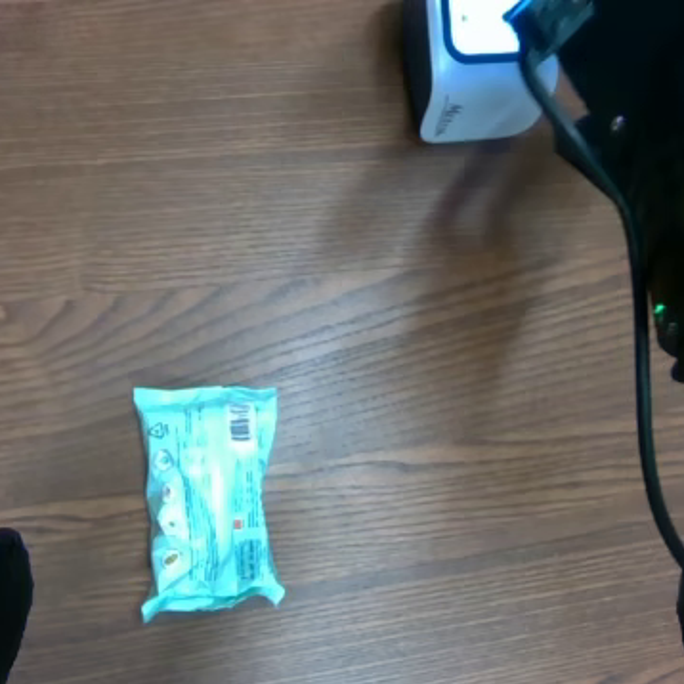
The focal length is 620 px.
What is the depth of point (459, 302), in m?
0.430
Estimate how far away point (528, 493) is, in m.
0.414
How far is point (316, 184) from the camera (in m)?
0.427
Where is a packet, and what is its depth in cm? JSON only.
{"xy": [209, 427], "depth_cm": 37.1}
